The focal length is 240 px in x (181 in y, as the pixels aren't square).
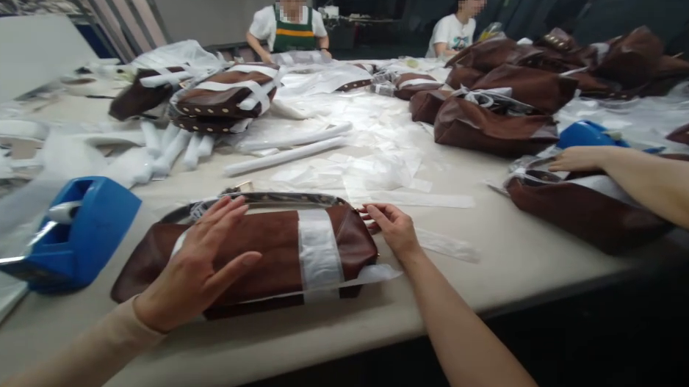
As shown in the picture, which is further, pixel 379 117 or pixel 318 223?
pixel 379 117

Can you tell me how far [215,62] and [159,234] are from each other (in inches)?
50.22

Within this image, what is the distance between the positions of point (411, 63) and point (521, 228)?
5.364 feet

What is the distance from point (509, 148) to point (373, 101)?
0.55 metres

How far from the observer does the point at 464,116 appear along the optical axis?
656mm

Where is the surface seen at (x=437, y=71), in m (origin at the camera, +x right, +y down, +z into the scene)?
(0.523, -0.918, 1.299)

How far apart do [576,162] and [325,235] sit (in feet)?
1.72

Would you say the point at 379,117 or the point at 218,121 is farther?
the point at 379,117

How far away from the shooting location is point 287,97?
954 millimetres

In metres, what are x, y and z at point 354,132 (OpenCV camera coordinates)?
(0.032, -0.257, 0.730)

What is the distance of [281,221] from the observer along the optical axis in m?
0.37

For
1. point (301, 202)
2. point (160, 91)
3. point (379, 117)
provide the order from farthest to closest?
point (379, 117) → point (160, 91) → point (301, 202)

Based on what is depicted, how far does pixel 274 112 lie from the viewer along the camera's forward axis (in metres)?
0.78

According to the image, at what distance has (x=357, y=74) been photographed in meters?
0.98

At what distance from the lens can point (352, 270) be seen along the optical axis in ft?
1.05

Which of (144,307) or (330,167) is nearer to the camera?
(144,307)

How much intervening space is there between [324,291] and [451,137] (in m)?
0.61

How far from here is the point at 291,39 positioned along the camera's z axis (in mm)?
1357

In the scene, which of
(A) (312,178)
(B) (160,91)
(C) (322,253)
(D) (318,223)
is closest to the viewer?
(C) (322,253)

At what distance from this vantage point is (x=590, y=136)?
707 millimetres

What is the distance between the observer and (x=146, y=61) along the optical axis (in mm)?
968

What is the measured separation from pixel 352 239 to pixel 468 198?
324mm

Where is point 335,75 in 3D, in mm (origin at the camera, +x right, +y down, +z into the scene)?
(-39, -709, 1009)
